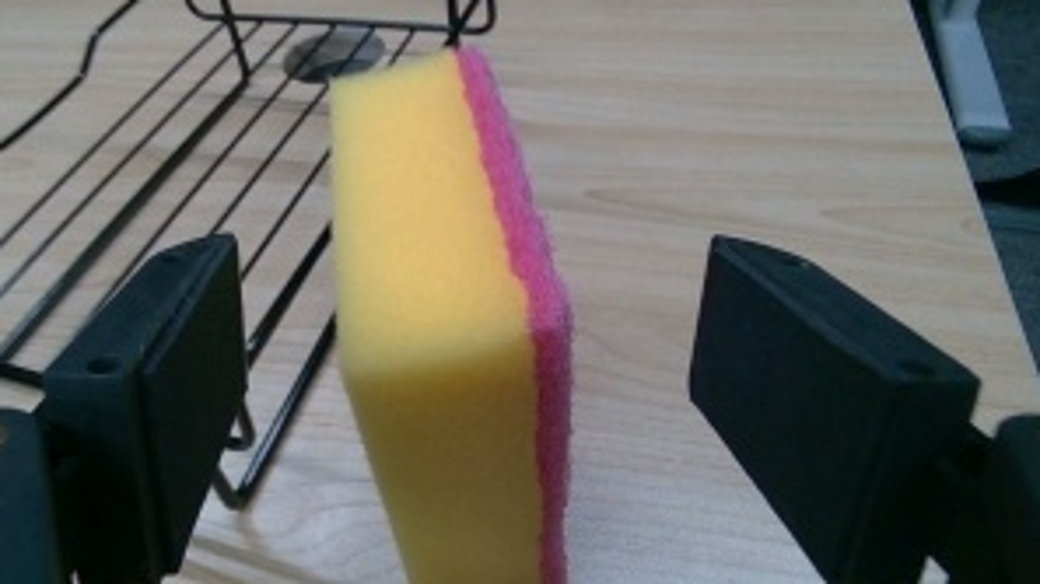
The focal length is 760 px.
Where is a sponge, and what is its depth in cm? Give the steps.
Location: (453, 302)
Opposite edges: (340, 362), (567, 345)
Apparent span = sqrt((567 - 340)^2 + (362 - 345)^2) = 228 px
Physical span: about 2.8 cm
Distance = focal length * physical span / apparent span = 760 * 2.8 / 228 = 9.3 cm
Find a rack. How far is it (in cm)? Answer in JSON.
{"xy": [183, 127], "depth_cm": 34.1}
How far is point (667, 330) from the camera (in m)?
0.224
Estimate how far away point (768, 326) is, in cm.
8.6
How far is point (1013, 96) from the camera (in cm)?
127.2
